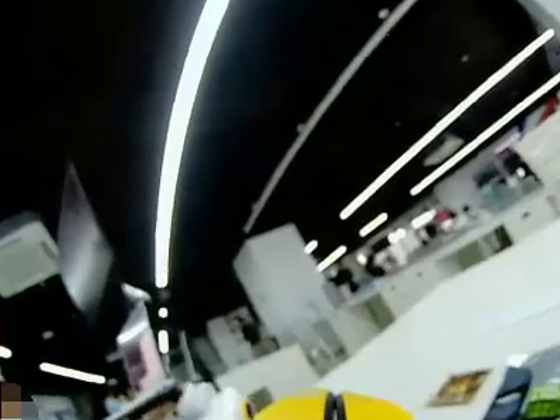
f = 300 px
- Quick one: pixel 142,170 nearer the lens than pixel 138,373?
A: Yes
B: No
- B
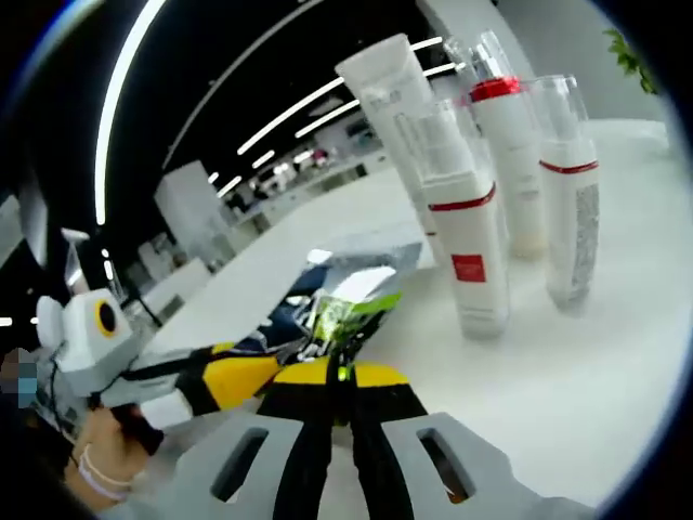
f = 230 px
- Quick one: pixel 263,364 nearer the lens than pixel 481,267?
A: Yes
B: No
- B
